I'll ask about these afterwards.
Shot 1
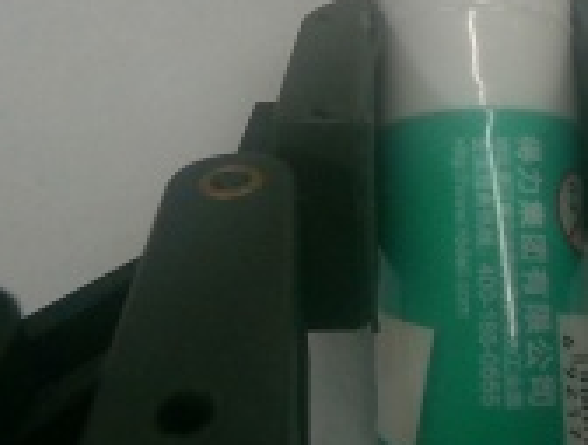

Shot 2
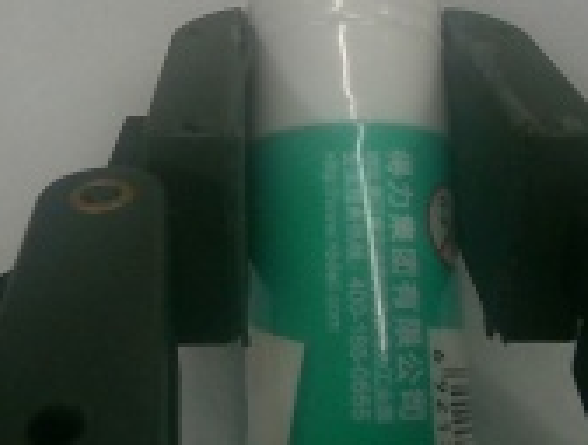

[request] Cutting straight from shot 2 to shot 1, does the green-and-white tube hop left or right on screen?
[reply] right
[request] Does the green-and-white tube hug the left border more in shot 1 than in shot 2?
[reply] no
